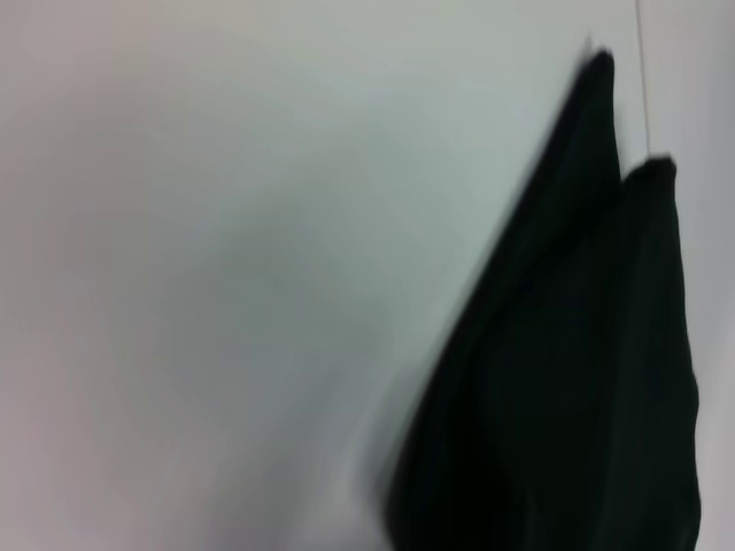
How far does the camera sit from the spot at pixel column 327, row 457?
Its depth is about 15 cm.
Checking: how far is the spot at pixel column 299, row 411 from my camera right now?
Depth: 14 cm.
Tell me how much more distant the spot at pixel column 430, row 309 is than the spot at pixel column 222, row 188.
Close to 7 cm.
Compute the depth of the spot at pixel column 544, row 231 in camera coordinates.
24 cm, roughly.
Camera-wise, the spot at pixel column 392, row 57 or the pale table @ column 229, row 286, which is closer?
The pale table @ column 229, row 286 sits closer.
